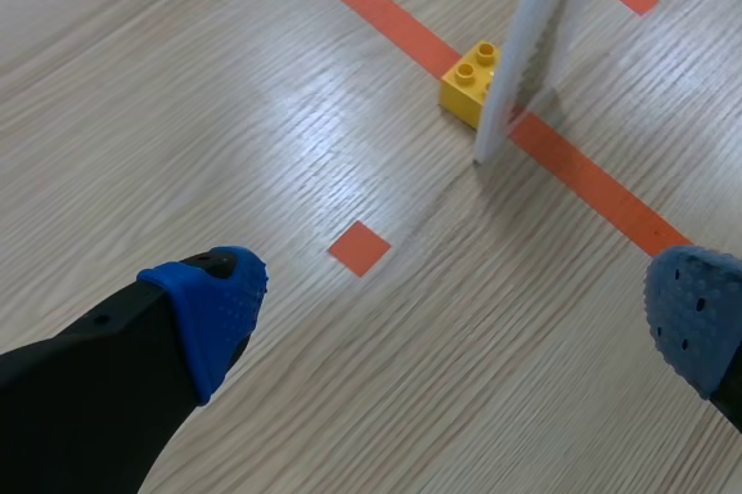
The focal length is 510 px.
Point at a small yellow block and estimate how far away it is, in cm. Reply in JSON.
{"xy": [464, 86], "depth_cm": 23.2}
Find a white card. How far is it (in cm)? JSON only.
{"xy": [549, 9], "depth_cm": 17.1}
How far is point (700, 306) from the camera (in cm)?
9.4
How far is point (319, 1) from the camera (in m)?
0.266
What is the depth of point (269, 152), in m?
0.235
